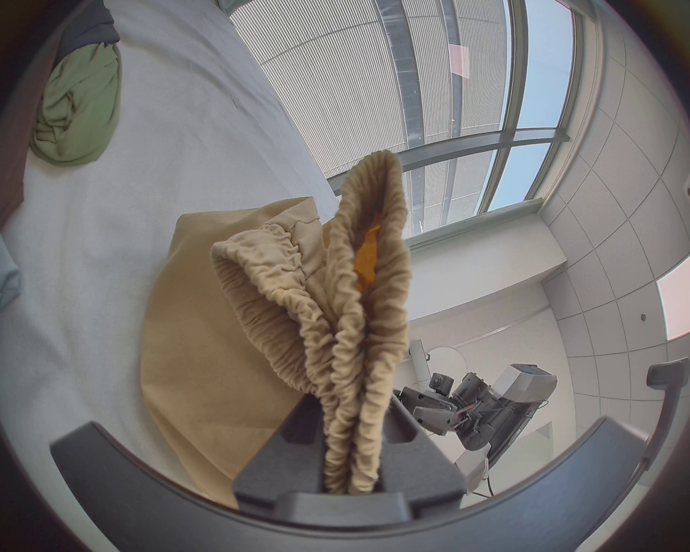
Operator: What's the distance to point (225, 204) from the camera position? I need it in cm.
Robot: 22.9 cm
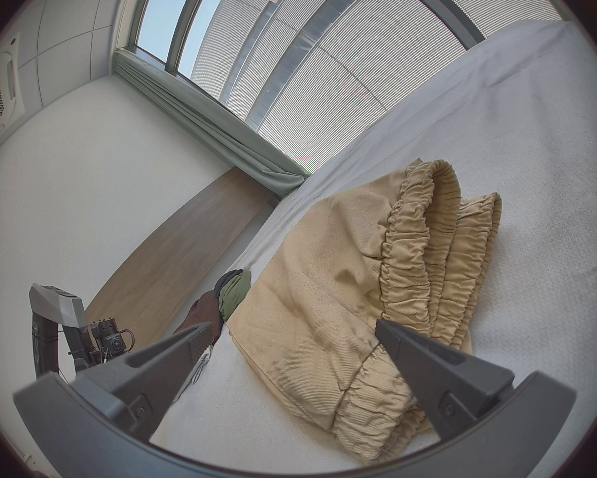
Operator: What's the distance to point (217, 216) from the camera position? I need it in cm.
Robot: 106.3 cm
